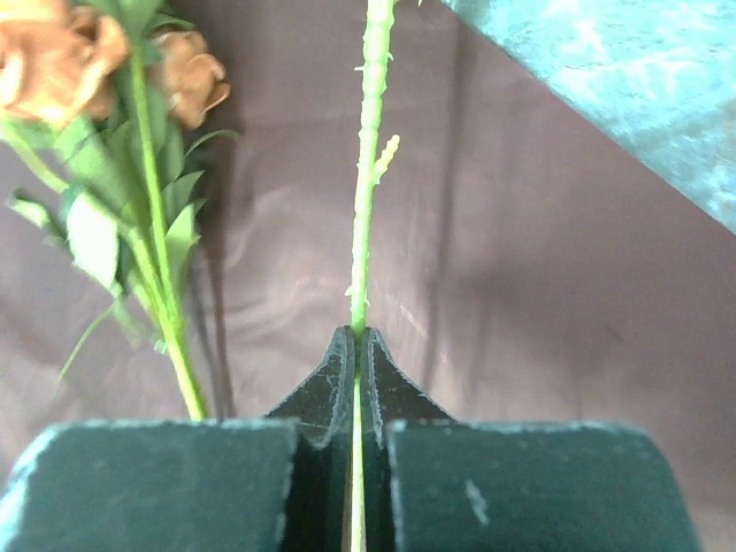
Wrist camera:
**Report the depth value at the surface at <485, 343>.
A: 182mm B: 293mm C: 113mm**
A

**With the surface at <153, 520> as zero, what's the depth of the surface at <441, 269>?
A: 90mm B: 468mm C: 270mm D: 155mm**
D

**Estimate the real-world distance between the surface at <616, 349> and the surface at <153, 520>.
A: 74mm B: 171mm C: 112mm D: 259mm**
B

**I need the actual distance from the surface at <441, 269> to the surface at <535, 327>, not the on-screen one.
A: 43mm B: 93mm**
A

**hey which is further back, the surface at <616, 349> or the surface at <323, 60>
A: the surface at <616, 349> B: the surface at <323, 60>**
B

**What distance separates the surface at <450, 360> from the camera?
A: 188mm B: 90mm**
A

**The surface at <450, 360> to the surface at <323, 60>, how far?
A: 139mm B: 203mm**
A

